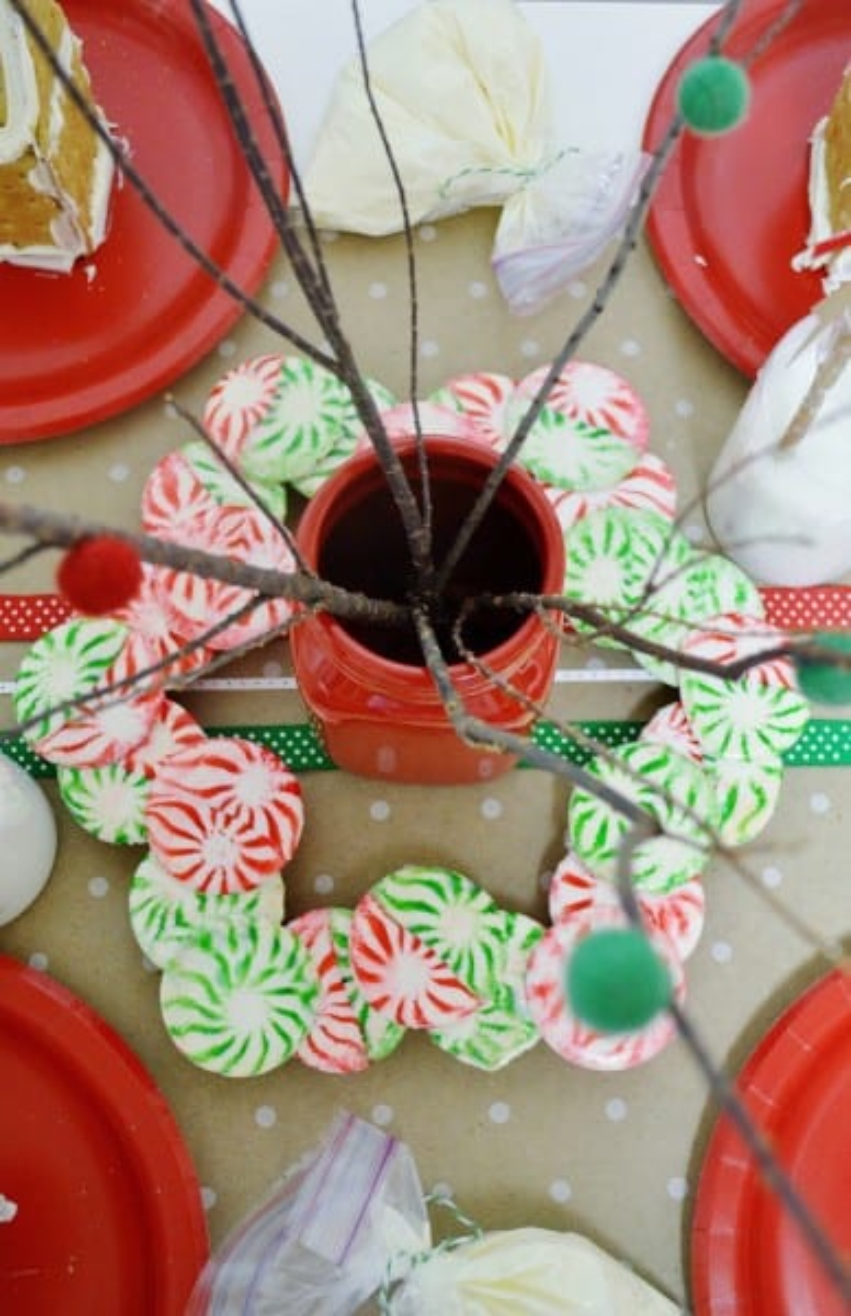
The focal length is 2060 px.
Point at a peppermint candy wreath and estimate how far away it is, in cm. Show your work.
Location: (259, 797)
Opposite edges: (134, 876), (753, 586)
Apparent size = sqrt((753 - 134)^2 + (876 - 586)^2) = 684 px
Physical size ≈ 25.9 cm
Distance = focal length * physical size / apparent size = 2060 * 25.9 / 684 = 78.0 cm
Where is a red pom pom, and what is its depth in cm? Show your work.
Location: (99, 575)
Opposite edges: (60, 593), (139, 558)
Apparent size = sqrt((139 - 60)^2 + (593 - 558)^2) = 86 px
Physical size ≈ 2.0 cm
Distance = focal length * physical size / apparent size = 2060 * 2.0 / 86 = 47.9 cm
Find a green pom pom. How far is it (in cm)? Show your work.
Location: (617, 981)
Opposite edges: (588, 933), (641, 1027)
Apparent size = sqrt((641 - 588)^2 + (1027 - 933)^2) = 108 px
Physical size ≈ 2.3 cm
Distance = focal length * physical size / apparent size = 2060 * 2.3 / 108 = 43.9 cm
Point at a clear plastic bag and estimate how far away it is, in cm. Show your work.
Location: (562, 222)
Opposite edges: (503, 295), (626, 152)
Apparent size = sqrt((626 - 503)^2 + (295 - 152)^2) = 189 px
Physical size ≈ 7.8 cm
Distance = focal length * physical size / apparent size = 2060 * 7.8 / 189 = 85.0 cm
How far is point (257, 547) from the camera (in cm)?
80.3
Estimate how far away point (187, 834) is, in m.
0.771
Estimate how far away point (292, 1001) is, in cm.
77.0
